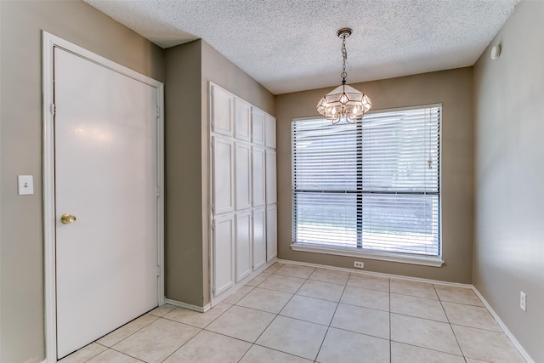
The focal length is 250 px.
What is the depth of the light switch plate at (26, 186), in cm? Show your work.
Edge pixels: (25, 175), (25, 195)
Actual span ≈ 13.0 cm
Apparent span = 195 - 175 = 20 px
Depth = focal length * actual span / apparent span = 250 * 13.0 / 20 = 162.5 cm
